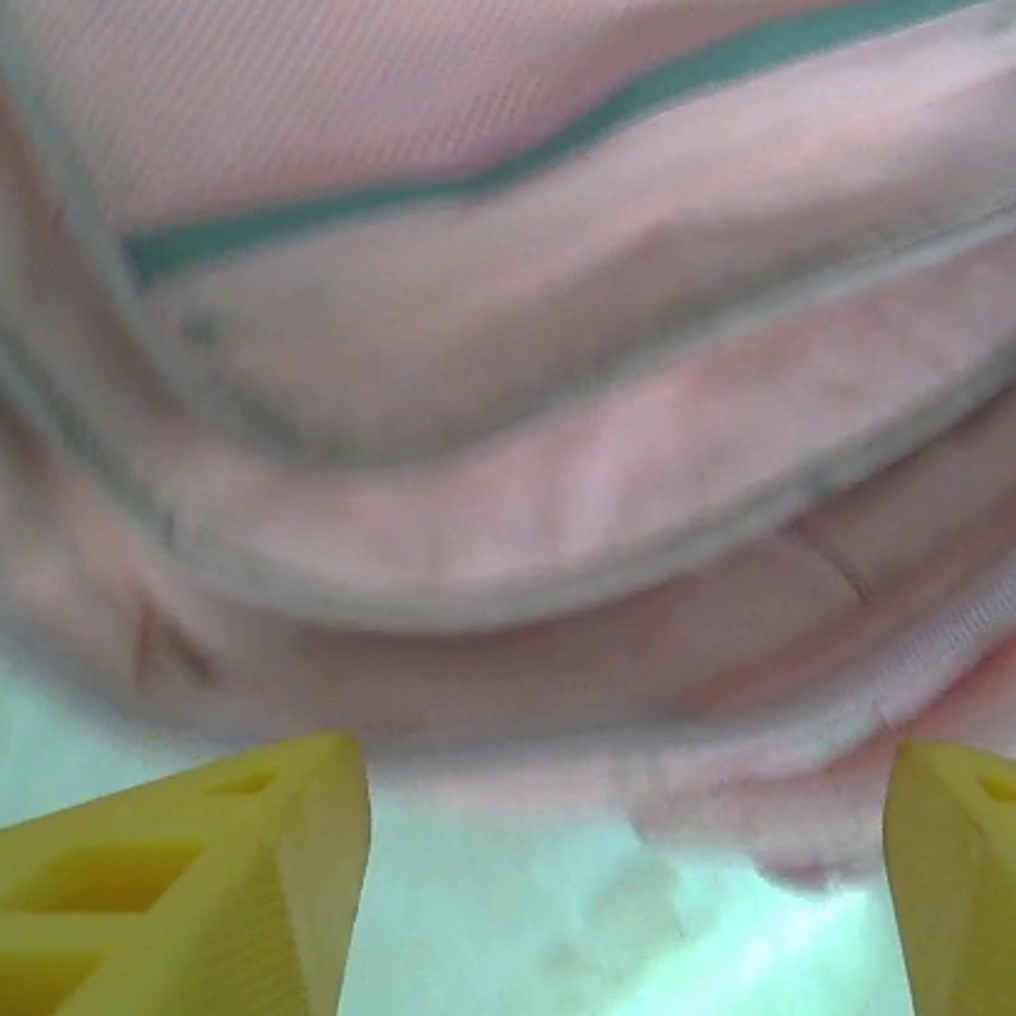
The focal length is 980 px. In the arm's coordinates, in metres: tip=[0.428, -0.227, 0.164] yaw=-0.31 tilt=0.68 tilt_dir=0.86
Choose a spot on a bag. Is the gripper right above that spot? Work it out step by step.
Bag: pixel (587, 325)
Spot straight below the gripper: (474, 691)
Gap right in the picture ≈ 0.016 m
Gap up in the picture ≈ 0.067 m
Picture right, in the arm's axes = (cos(yaw), sin(yaw)) = (cos(-0.31), sin(-0.31)) = (0.952, -0.305)
Picture up, in the arm's axes = (-sin(yaw), cos(yaw)) = (0.305, 0.952)
Move = gap right * picture right + gap up * picture up = 0.016 * (0.952, -0.305) + 0.067 * (0.305, 0.952) = (0.036, 0.059) m
Goal = tip + move = (0.428, -0.227) + (0.036, 0.059) = (0.464, -0.168) m
Distance to move = sqrt(0.036^2 + 0.059^2) = 0.069 m
Lined up (within 0.02 m)? 0.069 >= 0.02, so no
